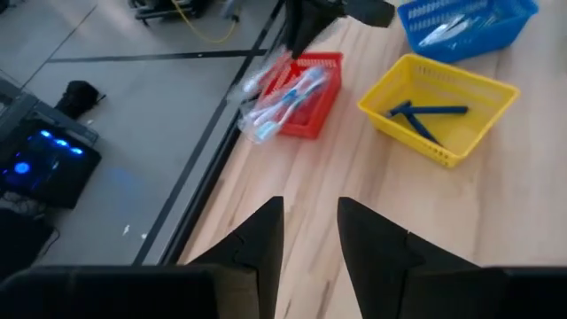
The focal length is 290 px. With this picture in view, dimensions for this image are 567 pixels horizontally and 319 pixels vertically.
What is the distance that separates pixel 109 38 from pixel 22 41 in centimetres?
185.4

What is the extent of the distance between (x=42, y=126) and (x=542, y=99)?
2.551m

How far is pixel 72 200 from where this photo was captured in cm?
204.1

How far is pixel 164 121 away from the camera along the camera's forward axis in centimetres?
214.1

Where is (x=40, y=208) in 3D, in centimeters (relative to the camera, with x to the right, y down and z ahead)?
(-173.9, 32.9, 201.0)

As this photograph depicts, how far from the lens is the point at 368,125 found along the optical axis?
44.3cm

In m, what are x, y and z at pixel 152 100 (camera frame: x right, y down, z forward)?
(-1.094, -0.507, 2.349)

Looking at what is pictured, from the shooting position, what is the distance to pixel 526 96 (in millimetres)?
372

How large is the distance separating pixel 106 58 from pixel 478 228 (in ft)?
12.307

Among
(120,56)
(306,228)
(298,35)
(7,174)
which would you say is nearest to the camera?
(298,35)

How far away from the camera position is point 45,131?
195.3 centimetres

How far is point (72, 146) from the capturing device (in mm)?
2077

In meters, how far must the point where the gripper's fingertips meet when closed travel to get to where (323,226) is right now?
0.292

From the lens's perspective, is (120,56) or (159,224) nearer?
(159,224)

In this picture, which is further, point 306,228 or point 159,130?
point 159,130

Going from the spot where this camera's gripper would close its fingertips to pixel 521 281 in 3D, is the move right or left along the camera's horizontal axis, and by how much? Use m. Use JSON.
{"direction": "right", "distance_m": 0.019}

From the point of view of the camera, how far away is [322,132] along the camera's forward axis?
1.541 ft

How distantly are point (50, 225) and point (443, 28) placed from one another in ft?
8.341

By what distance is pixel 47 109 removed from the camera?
2.008 metres

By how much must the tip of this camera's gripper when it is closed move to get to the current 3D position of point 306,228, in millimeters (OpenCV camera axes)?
(19, 72, 288)

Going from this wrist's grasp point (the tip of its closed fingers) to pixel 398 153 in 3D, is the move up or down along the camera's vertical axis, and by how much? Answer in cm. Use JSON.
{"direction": "up", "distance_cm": 3.1}

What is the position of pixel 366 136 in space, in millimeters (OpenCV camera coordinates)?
(122, -38, 434)

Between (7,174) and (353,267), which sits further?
(7,174)

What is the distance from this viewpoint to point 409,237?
7.1 cm

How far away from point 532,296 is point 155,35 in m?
3.492

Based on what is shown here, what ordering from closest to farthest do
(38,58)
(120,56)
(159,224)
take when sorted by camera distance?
(159,224), (120,56), (38,58)

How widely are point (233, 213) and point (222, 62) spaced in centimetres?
202.8
